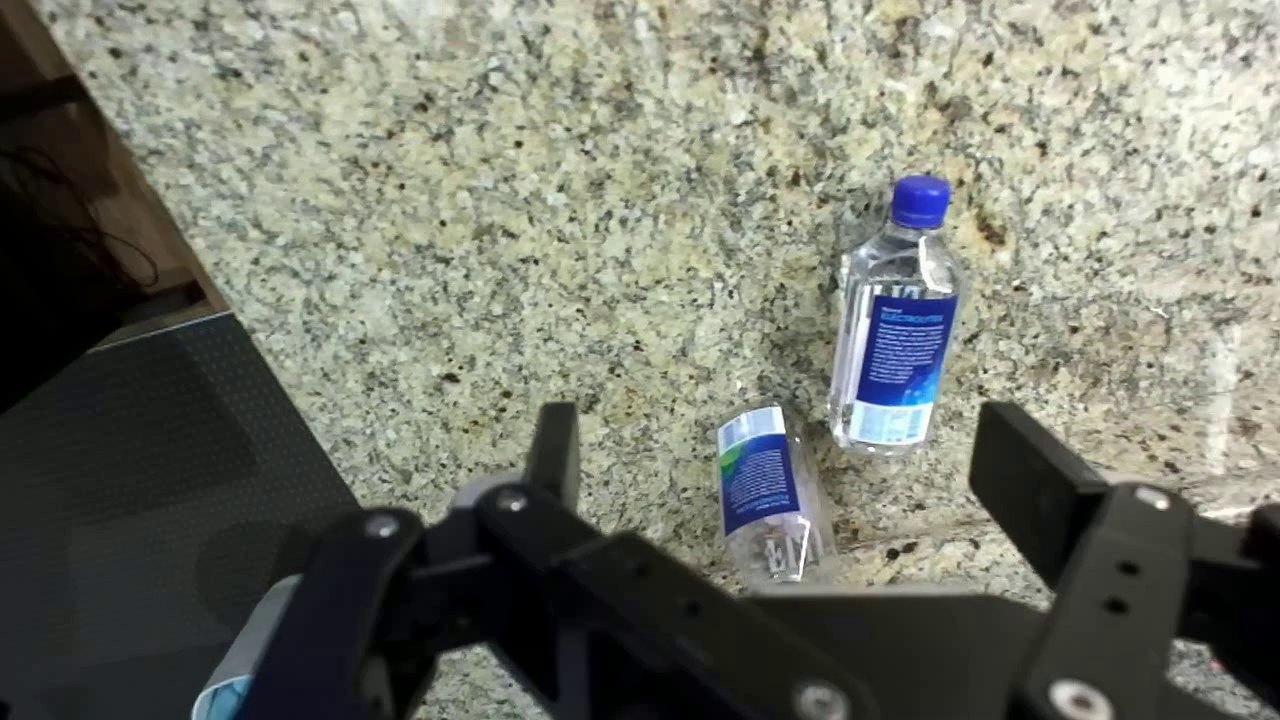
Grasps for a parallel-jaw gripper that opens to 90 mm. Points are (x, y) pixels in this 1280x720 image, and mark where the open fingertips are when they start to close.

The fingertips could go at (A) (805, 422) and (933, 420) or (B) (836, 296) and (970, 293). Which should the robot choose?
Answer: B

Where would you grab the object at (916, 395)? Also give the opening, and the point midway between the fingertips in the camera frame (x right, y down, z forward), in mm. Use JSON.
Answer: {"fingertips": [[826, 317], [962, 326]], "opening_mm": 85, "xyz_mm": [156, -25, 457]}

